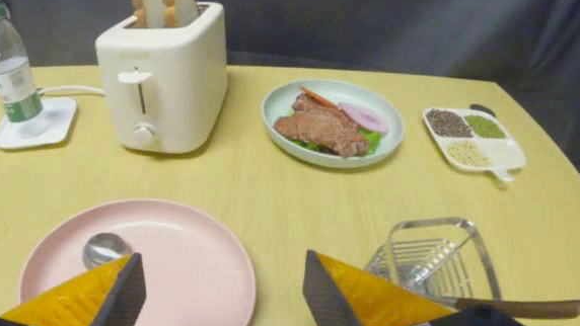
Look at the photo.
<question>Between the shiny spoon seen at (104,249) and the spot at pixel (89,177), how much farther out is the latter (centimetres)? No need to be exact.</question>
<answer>~9 cm</answer>
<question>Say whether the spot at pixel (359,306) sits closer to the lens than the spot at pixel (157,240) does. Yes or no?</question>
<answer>yes</answer>
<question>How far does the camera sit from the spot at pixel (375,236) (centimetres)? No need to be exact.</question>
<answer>~35 cm</answer>
